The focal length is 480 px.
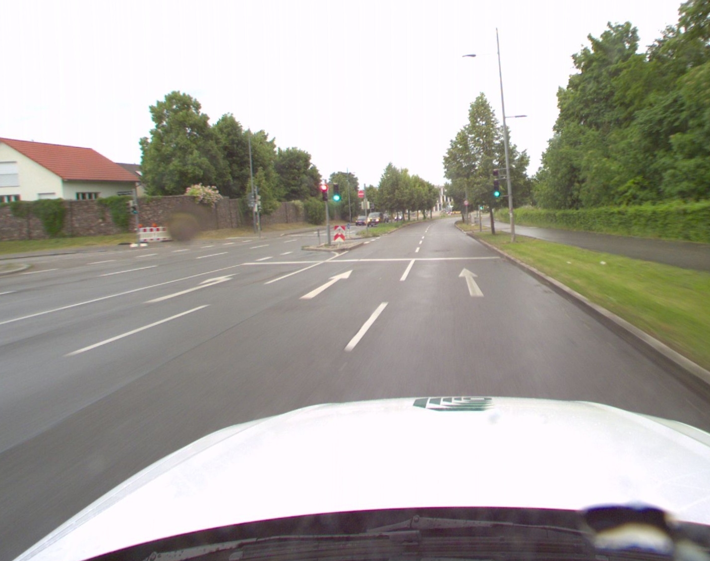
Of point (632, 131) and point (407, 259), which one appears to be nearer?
point (407, 259)

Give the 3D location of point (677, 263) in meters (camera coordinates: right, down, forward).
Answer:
(6.31, -0.27, 8.46)

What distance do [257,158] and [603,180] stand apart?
4316cm

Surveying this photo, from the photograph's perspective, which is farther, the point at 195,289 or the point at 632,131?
the point at 632,131

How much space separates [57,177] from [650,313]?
52.0 m

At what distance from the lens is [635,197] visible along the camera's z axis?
21.6 m

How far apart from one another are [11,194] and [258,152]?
22292 mm

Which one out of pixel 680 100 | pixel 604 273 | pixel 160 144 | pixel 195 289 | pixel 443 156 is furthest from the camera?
pixel 160 144

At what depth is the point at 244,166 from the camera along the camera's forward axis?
57014 mm

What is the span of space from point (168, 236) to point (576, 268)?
1283 inches

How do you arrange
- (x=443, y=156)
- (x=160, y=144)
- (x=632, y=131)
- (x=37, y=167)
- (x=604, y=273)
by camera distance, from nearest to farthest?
1. (x=604, y=273)
2. (x=632, y=131)
3. (x=443, y=156)
4. (x=37, y=167)
5. (x=160, y=144)

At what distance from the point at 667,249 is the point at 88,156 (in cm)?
5722

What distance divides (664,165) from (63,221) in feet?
134

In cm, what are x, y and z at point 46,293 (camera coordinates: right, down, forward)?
(-640, 16, 1189)

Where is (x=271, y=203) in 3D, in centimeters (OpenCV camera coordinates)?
(-820, -803, 5225)

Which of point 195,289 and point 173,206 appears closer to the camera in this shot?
point 195,289

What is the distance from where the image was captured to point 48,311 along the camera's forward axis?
943 centimetres

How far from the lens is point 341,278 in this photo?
11527 mm

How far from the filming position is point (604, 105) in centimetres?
3066

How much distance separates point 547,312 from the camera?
6.86 m

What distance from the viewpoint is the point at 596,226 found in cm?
2434

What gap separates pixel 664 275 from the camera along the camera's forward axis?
731 cm

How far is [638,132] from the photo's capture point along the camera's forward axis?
20.3 metres
